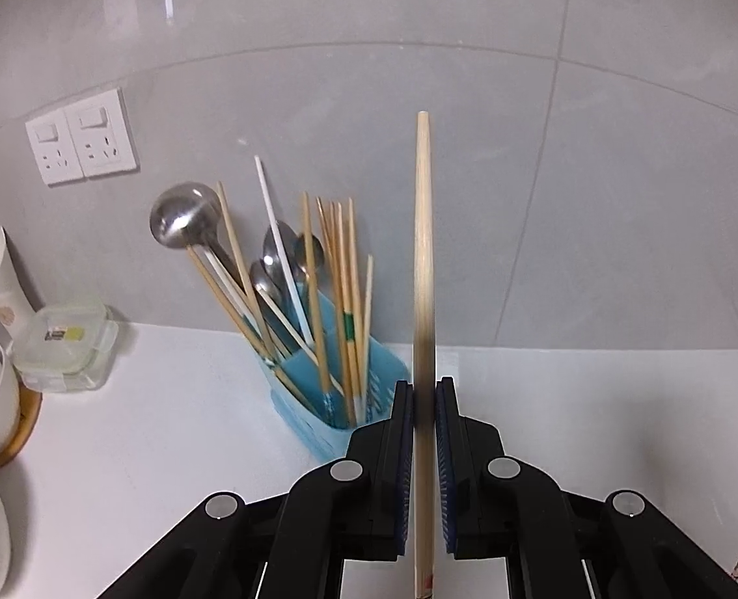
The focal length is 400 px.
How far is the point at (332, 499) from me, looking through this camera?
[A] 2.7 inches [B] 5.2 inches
A
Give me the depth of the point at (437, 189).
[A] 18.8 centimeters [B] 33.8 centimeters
B
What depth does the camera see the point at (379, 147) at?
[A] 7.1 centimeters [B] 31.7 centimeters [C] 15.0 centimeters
B
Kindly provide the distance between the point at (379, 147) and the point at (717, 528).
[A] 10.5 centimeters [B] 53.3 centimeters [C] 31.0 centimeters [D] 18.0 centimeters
B
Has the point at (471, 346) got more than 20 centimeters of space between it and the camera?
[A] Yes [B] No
A
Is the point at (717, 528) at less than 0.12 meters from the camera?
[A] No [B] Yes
A
